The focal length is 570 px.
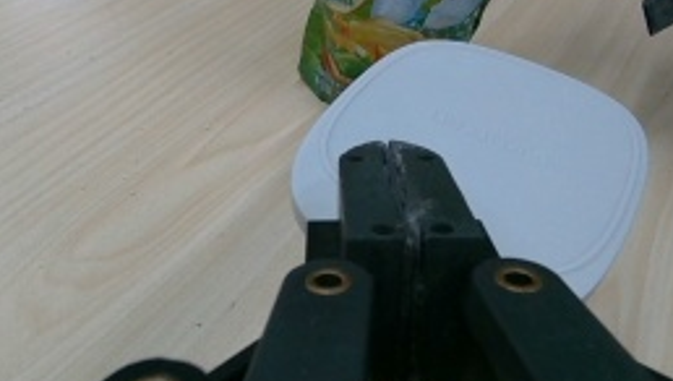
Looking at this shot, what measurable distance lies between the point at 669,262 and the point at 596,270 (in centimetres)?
18.3

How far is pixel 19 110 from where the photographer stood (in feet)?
1.02

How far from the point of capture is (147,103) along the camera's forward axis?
1.045 feet

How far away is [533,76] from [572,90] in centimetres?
1.1

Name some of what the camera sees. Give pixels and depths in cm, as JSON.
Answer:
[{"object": "lid", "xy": [520, 137], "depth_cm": 13.9}]

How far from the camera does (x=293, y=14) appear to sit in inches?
15.31

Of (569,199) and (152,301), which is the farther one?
(152,301)

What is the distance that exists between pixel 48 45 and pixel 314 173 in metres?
0.29

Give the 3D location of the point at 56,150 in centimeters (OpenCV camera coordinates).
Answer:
(-14.4, -2.1, 29.1)

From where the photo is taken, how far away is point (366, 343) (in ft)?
0.21

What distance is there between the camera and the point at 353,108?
0.501 ft

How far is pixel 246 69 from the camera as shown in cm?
34.4

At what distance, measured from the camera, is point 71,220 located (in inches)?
10.30

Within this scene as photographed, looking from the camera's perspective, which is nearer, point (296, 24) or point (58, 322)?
point (58, 322)

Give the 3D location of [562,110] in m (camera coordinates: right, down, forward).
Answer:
(0.060, -0.021, 0.148)

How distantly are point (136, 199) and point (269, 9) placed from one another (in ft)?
0.61

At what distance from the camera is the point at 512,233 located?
113 mm

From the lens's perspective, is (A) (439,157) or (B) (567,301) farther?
(A) (439,157)
